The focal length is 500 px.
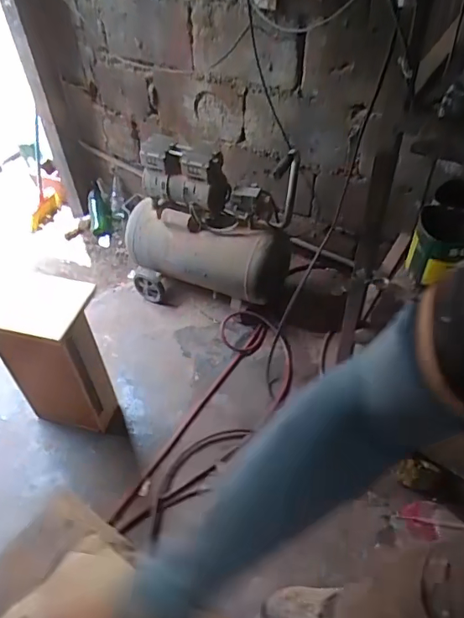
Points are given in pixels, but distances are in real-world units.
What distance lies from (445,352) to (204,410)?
1425 millimetres

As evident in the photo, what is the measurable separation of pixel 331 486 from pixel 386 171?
868 mm

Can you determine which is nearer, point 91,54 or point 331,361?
point 331,361

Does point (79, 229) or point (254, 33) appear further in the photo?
point (79, 229)

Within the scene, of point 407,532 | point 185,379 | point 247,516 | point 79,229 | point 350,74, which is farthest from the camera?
point 79,229

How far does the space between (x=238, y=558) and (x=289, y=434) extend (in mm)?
101

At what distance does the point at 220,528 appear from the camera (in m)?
0.370

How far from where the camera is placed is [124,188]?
2.463 metres

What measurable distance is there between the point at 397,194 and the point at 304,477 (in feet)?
4.839

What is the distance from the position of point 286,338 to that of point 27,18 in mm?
1609

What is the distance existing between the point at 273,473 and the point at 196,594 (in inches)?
4.14

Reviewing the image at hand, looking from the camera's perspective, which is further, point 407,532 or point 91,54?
point 91,54

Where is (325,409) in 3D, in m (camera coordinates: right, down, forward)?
(0.070, 0.077, 0.374)

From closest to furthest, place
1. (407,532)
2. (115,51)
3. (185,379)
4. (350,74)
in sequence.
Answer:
(407,532)
(350,74)
(185,379)
(115,51)

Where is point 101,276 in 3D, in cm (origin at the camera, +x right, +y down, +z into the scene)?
(-59.5, -14.3, 224.1)

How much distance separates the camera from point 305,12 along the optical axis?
153.2 centimetres

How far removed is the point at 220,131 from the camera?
76.30 inches

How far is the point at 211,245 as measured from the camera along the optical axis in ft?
5.823

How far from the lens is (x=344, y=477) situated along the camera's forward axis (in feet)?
1.243

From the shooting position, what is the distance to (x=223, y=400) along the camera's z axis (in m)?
1.662

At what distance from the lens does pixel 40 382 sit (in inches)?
59.27

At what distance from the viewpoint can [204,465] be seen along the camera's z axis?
4.925 ft

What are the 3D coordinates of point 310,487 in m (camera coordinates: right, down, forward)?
(0.061, 0.140, 0.381)
